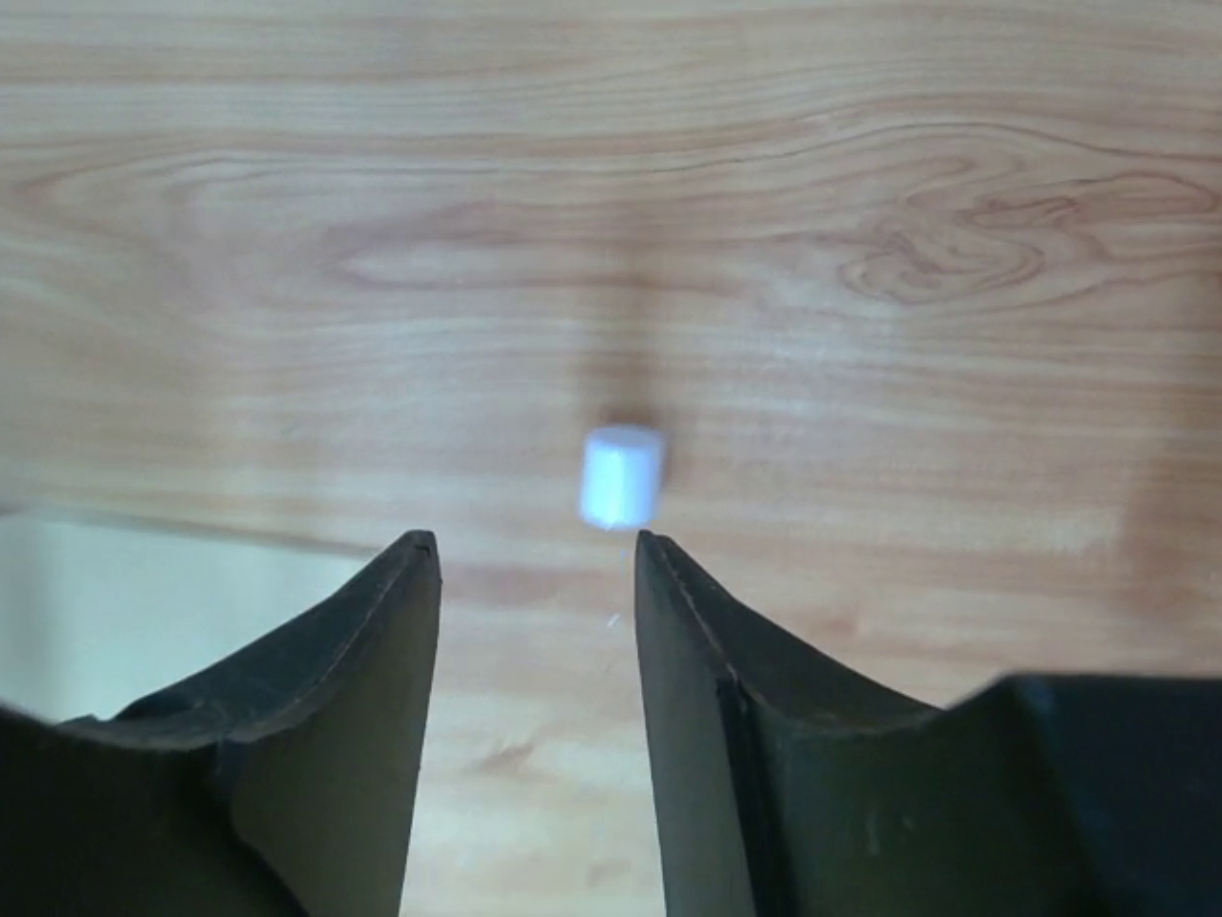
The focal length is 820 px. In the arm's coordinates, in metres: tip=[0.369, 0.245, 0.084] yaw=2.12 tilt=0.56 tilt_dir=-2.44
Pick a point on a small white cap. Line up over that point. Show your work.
Small white cap: pixel (625, 449)
Spot straight below the gripper: (545, 429)
Offset right in the picture ≈ 0.022 m
Offset up in the picture ≈ 0.001 m
Picture right, in the arm's axes = (cos(yaw), sin(yaw)) = (cos(2.12), sin(2.12)) = (-0.522, 0.853)
Picture up, in the arm's axes = (-sin(yaw), cos(yaw)) = (-0.853, -0.522)
Move = offset right × picture right + offset up × picture up = 0.022 × (-0.522, 0.853) + 0.001 × (-0.853, -0.522) = (-0.012, 0.018) m
Goal = tip + move = (0.369, 0.245) + (-0.012, 0.018) = (0.357, 0.263) m
Distance to move = √((-0.012)² + 0.018²) = 0.022 m
Already lined up (within 0.02 m)? 0.022 ≥ 0.02, so no
